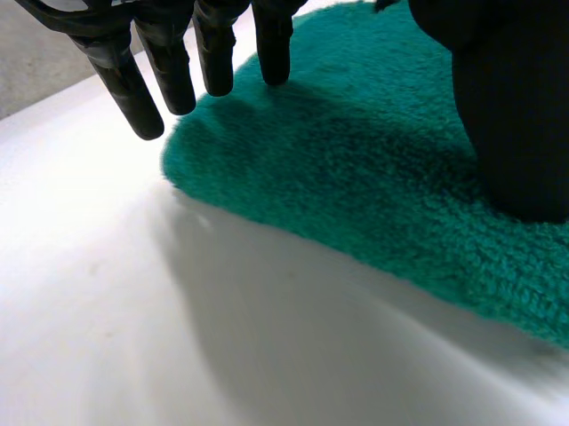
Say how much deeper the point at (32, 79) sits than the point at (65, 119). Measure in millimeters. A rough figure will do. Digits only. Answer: 131
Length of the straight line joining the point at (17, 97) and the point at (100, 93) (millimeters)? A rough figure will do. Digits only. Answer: 197
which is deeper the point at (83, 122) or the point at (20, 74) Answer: point at (20, 74)
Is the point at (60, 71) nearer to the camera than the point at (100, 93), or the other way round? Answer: point at (100, 93)
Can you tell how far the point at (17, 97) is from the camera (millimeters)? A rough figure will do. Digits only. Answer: 542
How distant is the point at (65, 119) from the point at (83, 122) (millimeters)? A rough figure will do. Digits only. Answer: 55
